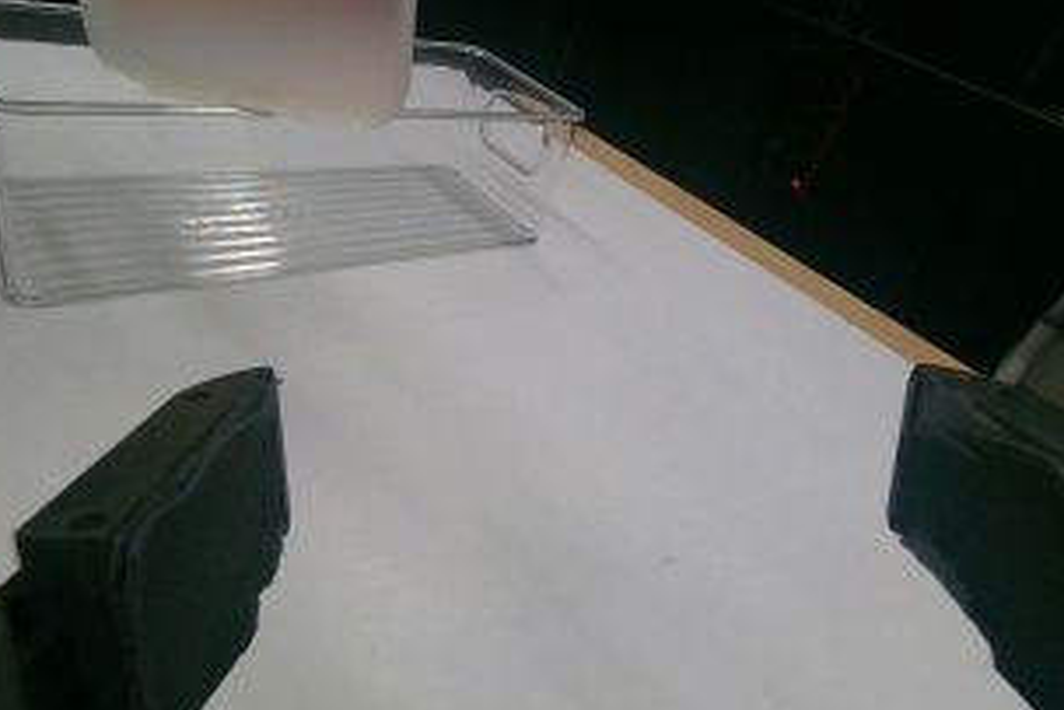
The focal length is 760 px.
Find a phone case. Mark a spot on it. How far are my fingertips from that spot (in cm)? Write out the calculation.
Where the fingertips would meet: pixel (583, 400), depth ≈ 11.2 cm
Phone case: pixel (246, 26), depth ≈ 16.5 cm
Ahead = object depth − fingertip depth = 16.5 − 11.2 = 5.3 cm
Right of the fingertips ≈ -6.9 cm
Down from the fingertips ≈ -7.9 cm
Total distance = √(ahead² + right² + down²) = √(5.3² + (-6.9)² + (-7.9)²) = 11.8 cm
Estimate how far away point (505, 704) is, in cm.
19.3
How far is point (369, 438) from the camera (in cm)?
25.7
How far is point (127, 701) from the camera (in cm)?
6.0
